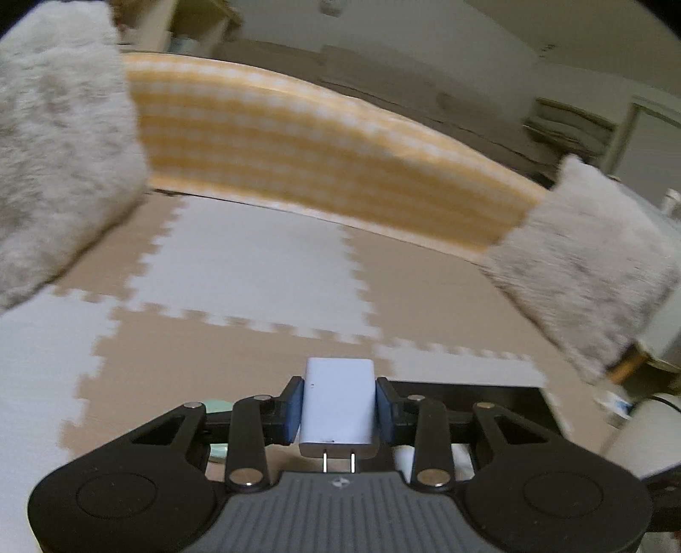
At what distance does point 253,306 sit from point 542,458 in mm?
315

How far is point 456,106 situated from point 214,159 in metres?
1.697

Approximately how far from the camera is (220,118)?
0.396m

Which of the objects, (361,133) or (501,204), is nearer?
(361,133)

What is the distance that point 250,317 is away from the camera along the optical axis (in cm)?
32.3

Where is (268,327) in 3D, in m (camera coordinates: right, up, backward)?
(-0.073, -0.017, -0.322)

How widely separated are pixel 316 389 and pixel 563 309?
54.4 centimetres

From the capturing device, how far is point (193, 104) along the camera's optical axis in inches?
14.51

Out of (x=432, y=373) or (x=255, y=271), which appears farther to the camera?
(x=255, y=271)

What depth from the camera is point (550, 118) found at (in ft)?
4.861

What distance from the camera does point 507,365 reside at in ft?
1.340

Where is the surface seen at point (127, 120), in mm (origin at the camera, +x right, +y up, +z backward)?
(-290, 262, -305)

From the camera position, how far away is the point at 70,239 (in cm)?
25.1

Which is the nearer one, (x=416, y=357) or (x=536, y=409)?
(x=536, y=409)

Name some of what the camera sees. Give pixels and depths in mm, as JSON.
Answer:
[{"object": "foam puzzle-mat floor", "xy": [238, 272], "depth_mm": 372}, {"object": "white USB wall charger", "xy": [339, 406], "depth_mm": 134}]

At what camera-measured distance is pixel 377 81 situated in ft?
4.273

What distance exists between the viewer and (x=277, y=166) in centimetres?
47.8

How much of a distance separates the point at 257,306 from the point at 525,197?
56.0 centimetres
